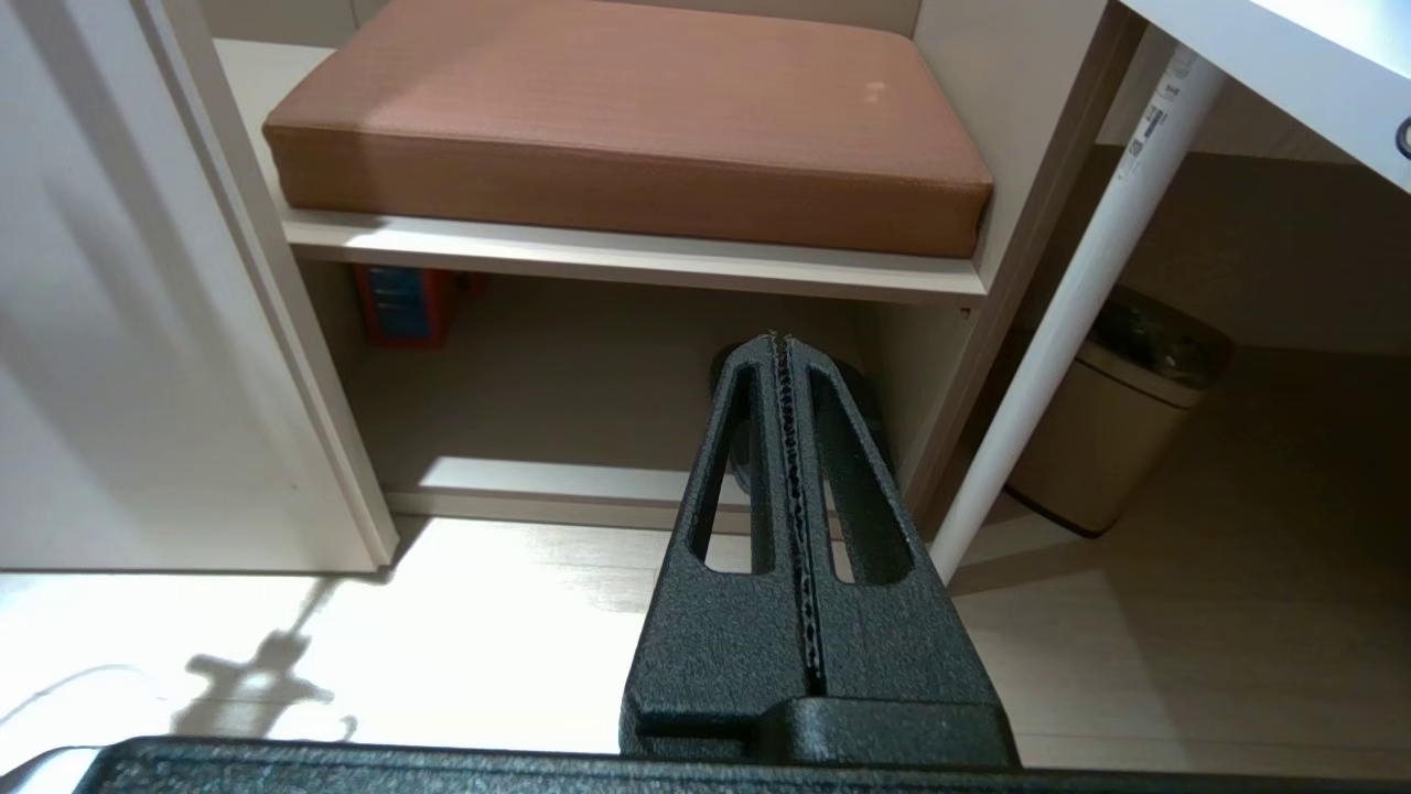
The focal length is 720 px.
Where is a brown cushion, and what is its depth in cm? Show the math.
Pixel: (585, 114)
Endpoints: (292, 92), (971, 143)
Size in pixels = √((971 − 292)² + (143 − 92)²) = 681 px
Real size ≈ 65.6 cm
Depth = focal length × real size ÷ size in pixels = 720 × 65.6 ÷ 681 = 69.4 cm
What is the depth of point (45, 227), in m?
0.546
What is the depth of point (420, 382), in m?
1.039
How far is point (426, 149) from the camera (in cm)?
65.0
